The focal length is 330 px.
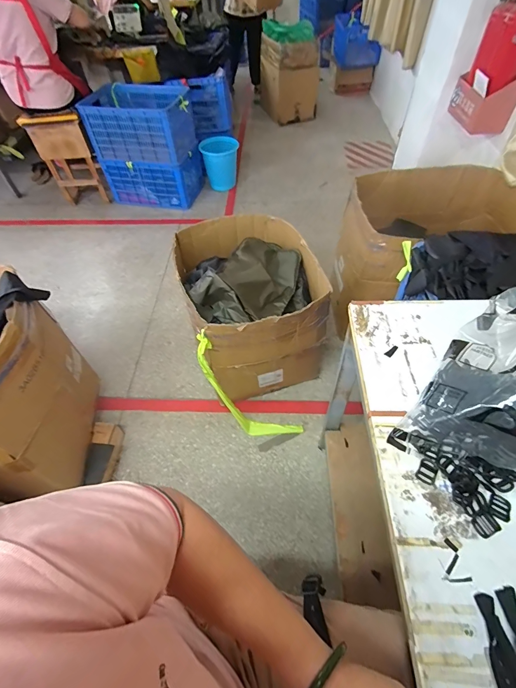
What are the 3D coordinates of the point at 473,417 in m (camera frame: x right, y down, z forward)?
(0.296, 0.101, 0.450)

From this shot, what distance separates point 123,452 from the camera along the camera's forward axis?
49.70 inches

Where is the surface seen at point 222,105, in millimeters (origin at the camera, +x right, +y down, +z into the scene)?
(-225, -1528, 2104)

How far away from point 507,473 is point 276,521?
31.92 inches

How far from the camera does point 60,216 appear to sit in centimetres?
231.1

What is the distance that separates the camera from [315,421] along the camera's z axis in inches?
52.05

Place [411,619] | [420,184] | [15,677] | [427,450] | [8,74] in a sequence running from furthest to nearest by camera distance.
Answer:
1. [8,74]
2. [420,184]
3. [427,450]
4. [411,619]
5. [15,677]

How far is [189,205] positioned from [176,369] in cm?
140.8

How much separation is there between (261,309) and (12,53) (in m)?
1.857

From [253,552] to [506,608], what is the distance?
2.730 ft

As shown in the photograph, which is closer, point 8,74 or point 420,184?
point 420,184

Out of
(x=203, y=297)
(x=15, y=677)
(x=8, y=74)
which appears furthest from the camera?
(x=8, y=74)

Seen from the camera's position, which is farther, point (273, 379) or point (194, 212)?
point (194, 212)

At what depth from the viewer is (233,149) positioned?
2.151 meters

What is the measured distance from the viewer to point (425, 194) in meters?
1.470

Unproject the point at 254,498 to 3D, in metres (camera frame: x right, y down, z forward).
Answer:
(-0.011, 0.554, 1.180)

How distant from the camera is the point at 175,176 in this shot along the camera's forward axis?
2.083m

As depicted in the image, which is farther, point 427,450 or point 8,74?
point 8,74

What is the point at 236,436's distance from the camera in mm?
1308

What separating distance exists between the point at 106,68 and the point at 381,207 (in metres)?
1.985

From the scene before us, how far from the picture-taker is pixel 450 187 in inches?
55.76

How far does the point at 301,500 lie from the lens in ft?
3.829

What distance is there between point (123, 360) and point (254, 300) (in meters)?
0.817
